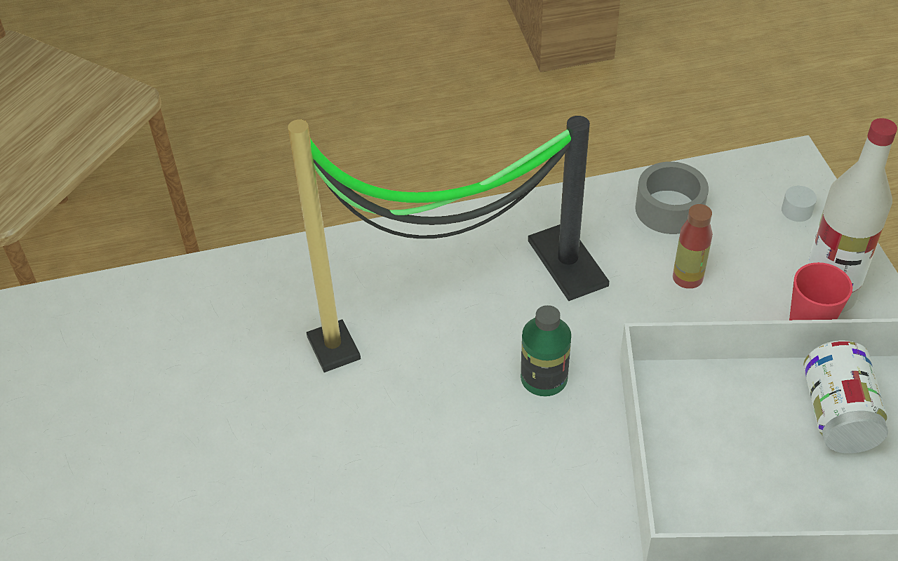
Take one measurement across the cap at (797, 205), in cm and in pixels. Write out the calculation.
Actual size ≈ 5.1 cm
Edges: (793, 220), (804, 186)
Size in pixels = sqrt((804 - 793)^2 + (220 - 186)^2) = 36 px
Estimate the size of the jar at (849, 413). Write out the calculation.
Actual size ≈ 13.6 cm
Edges: (829, 342), (861, 452)
Size in pixels = sqrt((861 - 829)^2 + (452 - 342)^2) = 115 px
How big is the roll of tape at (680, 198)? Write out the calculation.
Actual size ≈ 9.6 cm
Edges: (637, 192), (706, 202)
Size in pixels = sqrt((706 - 637)^2 + (202 - 192)^2) = 70 px
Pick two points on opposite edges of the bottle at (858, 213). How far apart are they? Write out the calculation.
Actual size ≈ 7.4 cm
Edges: (825, 201), (884, 223)
Size in pixels = sqrt((884 - 825)^2 + (223 - 201)^2) = 63 px
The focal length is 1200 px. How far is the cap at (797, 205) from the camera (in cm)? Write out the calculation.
Distance = focal length * actual size / size in pixels = 1200 * 5.1 / 36 = 170.0 cm
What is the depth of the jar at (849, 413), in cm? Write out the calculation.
Distance = focal length * actual size / size in pixels = 1200 * 13.6 / 115 = 141.9 cm
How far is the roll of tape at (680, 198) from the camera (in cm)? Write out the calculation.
Distance = focal length * actual size / size in pixels = 1200 * 9.6 / 70 = 164.6 cm
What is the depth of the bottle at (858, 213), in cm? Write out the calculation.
Distance = focal length * actual size / size in pixels = 1200 * 7.4 / 63 = 141.0 cm
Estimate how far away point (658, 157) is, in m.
2.743
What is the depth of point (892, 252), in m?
2.539
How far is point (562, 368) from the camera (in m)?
1.499
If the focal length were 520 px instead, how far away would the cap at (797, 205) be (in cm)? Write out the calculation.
Distance = focal length * actual size / size in pixels = 520 * 5.1 / 36 = 73.7 cm
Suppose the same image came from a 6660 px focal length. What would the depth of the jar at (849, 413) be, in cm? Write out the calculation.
Distance = focal length * actual size / size in pixels = 6660 * 13.6 / 115 = 787.6 cm
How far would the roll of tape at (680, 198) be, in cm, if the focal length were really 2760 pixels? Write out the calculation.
Distance = focal length * actual size / size in pixels = 2760 * 9.6 / 70 = 378.5 cm
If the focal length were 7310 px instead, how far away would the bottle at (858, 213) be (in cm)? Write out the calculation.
Distance = focal length * actual size / size in pixels = 7310 * 7.4 / 63 = 858.6 cm
